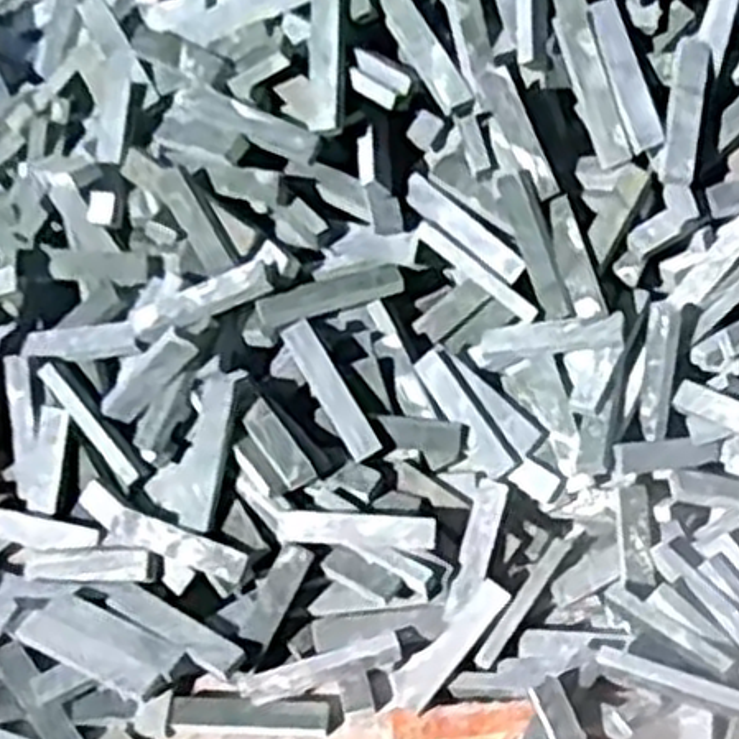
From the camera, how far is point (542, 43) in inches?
18.63

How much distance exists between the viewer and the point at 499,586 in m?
0.45

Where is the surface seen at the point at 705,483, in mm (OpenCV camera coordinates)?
(143, 47, 458)

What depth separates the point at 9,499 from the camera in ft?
1.70

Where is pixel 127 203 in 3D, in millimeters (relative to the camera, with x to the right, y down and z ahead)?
(-101, -68, 513)

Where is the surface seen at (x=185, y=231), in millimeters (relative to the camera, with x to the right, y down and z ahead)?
(-75, -55, 495)

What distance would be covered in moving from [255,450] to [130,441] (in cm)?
6.0

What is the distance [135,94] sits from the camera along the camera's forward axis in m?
0.52

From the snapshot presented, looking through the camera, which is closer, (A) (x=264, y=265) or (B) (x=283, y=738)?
(B) (x=283, y=738)

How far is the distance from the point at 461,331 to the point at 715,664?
18.6 centimetres

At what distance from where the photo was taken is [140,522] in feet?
1.55

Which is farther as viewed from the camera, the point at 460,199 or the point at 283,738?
the point at 460,199

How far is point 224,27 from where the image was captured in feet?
1.65

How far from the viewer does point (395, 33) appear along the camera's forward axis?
0.49m

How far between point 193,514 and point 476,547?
0.12m

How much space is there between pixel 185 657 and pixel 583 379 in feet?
0.66

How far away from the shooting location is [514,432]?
18.67 inches

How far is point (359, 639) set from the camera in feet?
1.48

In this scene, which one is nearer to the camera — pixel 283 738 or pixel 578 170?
pixel 283 738

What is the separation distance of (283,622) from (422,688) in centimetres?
6.3

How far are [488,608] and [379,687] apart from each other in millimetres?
57
